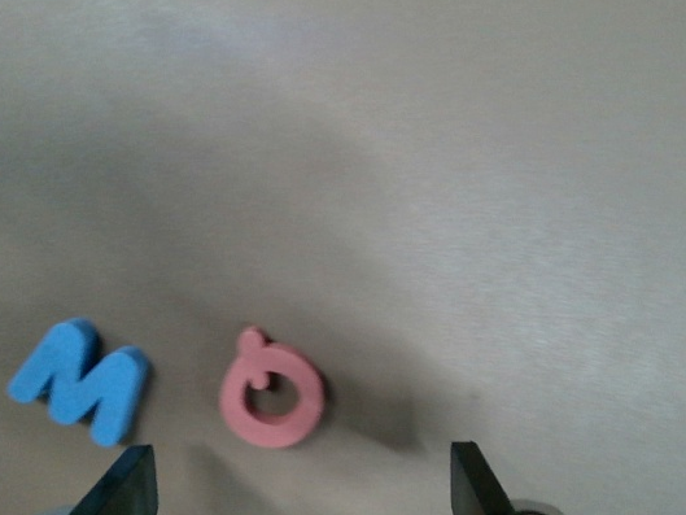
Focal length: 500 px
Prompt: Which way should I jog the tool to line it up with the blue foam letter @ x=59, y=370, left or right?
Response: left

